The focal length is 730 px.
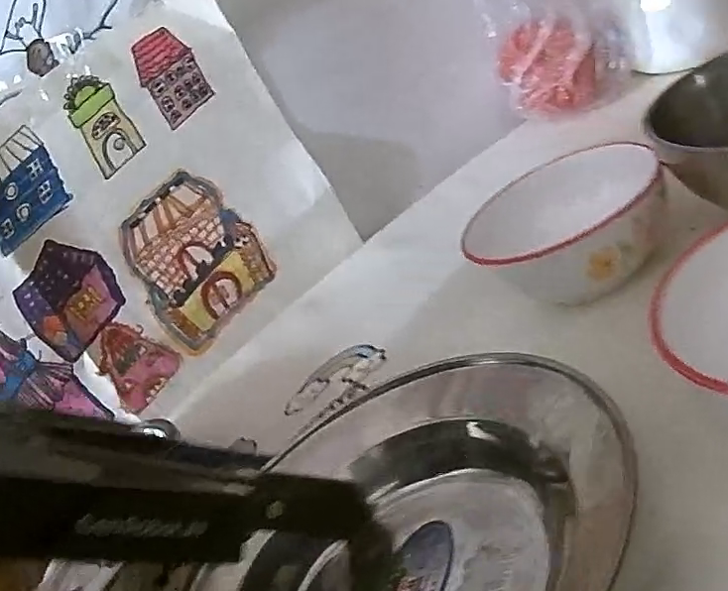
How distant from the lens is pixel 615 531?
13.9 cm

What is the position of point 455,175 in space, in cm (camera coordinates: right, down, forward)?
(6.4, -8.9, 53.4)

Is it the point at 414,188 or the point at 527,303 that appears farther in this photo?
the point at 414,188

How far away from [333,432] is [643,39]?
1.248 feet

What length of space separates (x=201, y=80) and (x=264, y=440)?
250mm

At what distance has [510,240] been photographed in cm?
32.6

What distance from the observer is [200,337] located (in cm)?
48.8

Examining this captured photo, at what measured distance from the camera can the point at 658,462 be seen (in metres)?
0.196

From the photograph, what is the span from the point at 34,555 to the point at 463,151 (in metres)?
0.456

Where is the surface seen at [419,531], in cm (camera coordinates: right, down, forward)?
(1.5, 6.6, 19.7)

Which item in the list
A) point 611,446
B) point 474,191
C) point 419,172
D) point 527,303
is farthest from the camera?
point 419,172

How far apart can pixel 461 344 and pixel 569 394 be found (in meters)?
0.144

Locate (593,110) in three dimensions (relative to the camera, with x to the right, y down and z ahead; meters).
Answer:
(0.154, -0.135, 0.491)

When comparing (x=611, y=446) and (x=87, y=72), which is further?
(x=87, y=72)

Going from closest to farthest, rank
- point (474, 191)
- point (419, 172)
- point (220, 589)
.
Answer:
point (220, 589)
point (474, 191)
point (419, 172)

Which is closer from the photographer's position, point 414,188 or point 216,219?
point 216,219

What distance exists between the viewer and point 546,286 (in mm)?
279

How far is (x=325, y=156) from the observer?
0.514 meters

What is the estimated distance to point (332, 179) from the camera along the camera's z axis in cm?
51.6

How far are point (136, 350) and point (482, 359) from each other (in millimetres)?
324

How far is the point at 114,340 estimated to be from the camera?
1.532 ft

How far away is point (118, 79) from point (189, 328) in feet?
0.569

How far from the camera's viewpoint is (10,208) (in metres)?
0.432
